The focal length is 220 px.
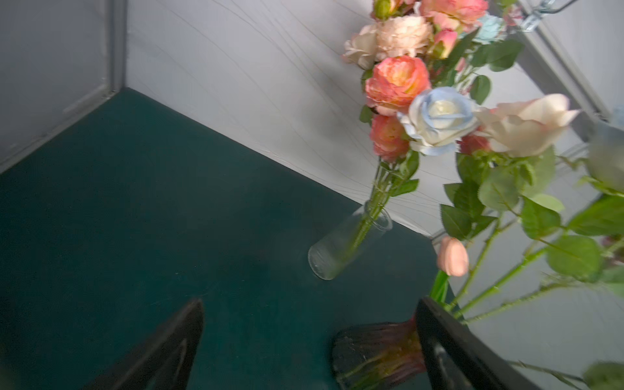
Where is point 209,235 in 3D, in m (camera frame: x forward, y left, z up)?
(0.423, 0.192, -0.084)

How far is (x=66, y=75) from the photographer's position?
15.95 inches

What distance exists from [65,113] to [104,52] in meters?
0.146

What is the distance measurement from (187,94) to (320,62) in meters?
0.351

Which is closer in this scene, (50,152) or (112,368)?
(112,368)

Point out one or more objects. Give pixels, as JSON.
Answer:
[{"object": "clear glass vase", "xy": [347, 241]}]

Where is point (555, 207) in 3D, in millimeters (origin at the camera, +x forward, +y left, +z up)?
(206, -233, -16)

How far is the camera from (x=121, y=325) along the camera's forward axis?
0.290 metres

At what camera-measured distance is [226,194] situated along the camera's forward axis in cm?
50.0

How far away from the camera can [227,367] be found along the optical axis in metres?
0.322

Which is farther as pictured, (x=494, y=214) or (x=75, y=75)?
(x=75, y=75)

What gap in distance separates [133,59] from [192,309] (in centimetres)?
65.7

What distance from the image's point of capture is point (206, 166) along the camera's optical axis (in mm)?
518

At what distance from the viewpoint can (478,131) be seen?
23.5 cm

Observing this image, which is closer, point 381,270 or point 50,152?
point 50,152

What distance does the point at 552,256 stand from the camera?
0.640ft

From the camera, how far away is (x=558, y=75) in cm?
48.8

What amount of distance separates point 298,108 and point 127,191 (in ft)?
1.341
